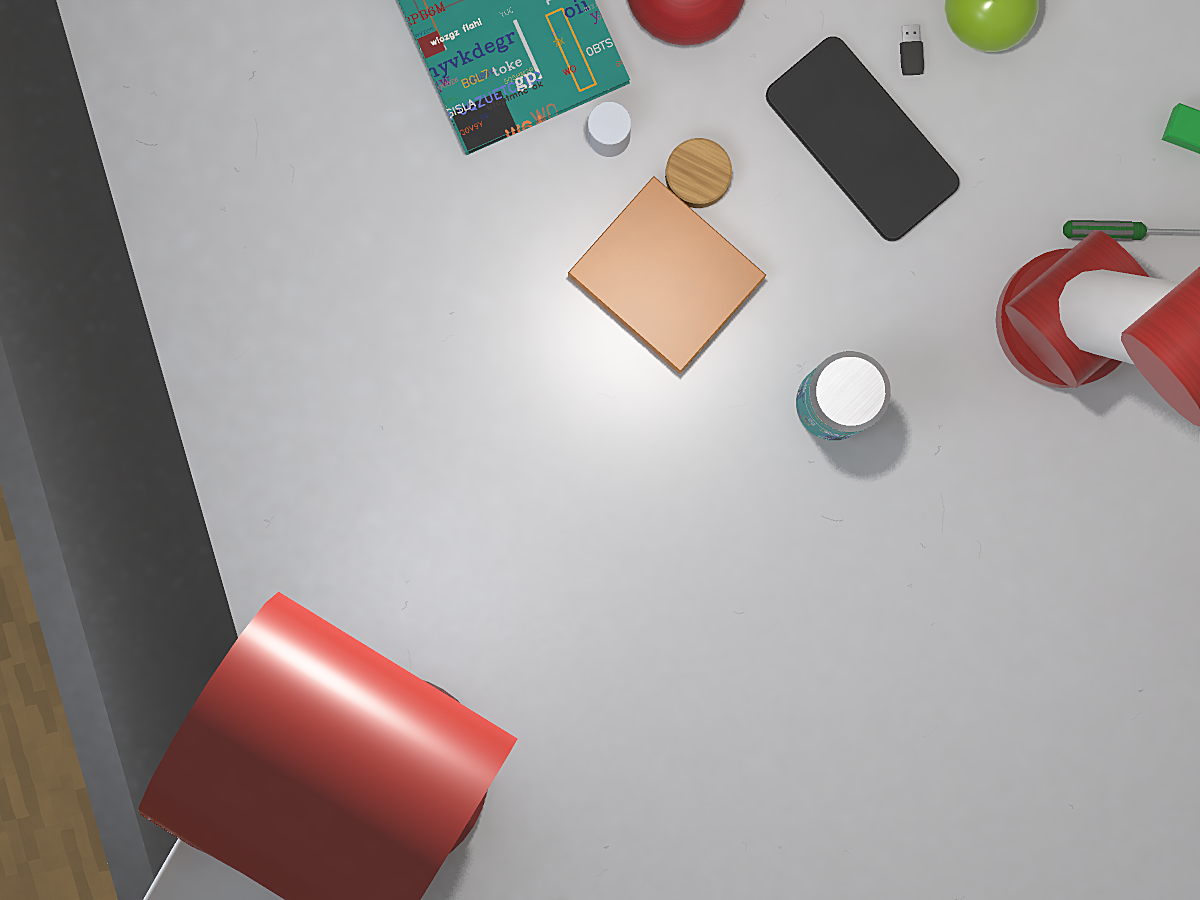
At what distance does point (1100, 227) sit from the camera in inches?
75.22

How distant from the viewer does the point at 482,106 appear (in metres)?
1.912

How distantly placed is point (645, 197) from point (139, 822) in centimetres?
69.0

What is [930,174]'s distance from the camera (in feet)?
6.288

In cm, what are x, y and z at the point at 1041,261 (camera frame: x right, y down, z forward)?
(30.4, -13.0, 188.7)

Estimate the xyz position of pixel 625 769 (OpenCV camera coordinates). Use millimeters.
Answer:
(18, 222, 1908)

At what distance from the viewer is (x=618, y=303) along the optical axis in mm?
1893

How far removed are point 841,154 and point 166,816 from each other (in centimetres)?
99.0

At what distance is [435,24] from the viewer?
1.914 meters

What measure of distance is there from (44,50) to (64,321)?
0.302 m

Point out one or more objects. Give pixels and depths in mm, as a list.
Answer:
- can (843, 396): 1784 mm
- cylinder (609, 129): 1867 mm

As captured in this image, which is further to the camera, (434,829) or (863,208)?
(863,208)

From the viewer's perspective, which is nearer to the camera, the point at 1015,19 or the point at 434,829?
the point at 434,829

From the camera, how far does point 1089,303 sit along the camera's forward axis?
1738mm

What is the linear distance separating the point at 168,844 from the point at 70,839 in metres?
1.236

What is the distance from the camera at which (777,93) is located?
191.9 cm

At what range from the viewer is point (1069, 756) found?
75.13 inches
